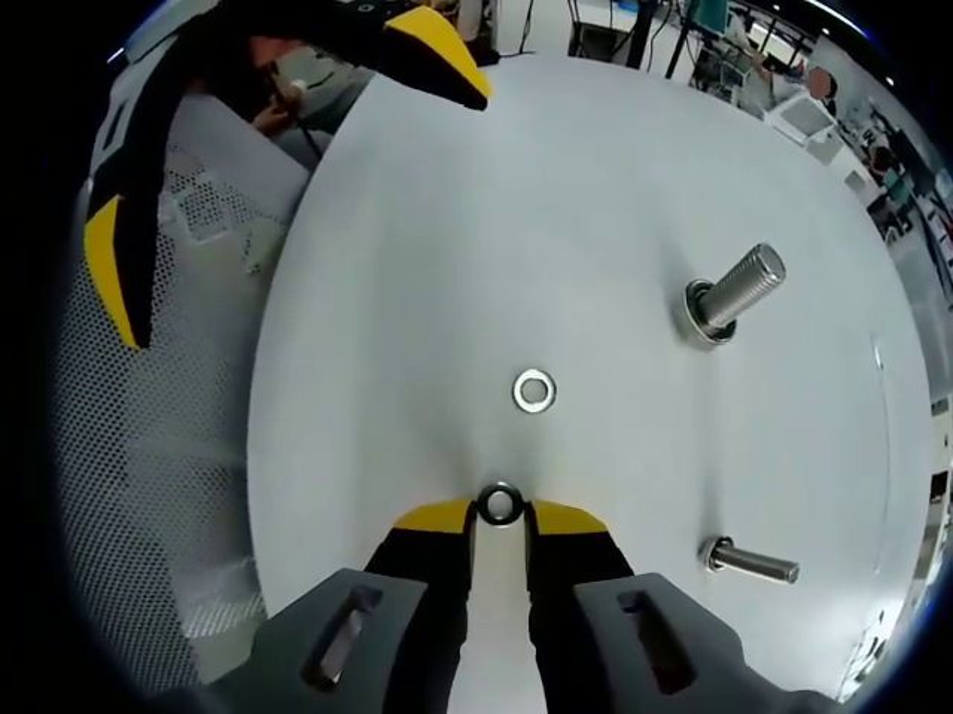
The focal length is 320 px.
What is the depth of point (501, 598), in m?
0.11
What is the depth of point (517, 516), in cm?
11.7
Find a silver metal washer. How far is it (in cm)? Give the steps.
Pixel: (533, 375)
Edge pixels: (533, 369), (533, 412)
Size in the image = 412 - 369 = 43 px
Physical size ≈ 1.9 cm
Distance from the camera = focal length * physical size / size in the image = 320 * 1.9 / 43 = 14.1 cm
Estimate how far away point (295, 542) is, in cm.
11.4
